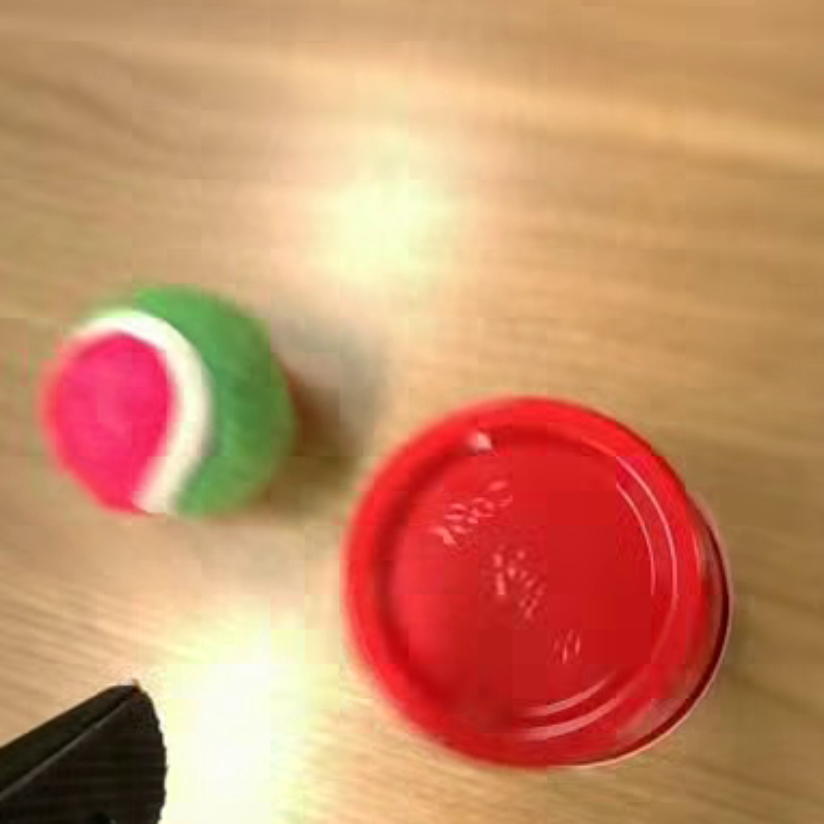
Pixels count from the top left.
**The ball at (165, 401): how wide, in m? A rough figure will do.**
Approximately 0.06 metres.

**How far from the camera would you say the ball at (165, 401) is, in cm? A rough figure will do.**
Approximately 21 centimetres.

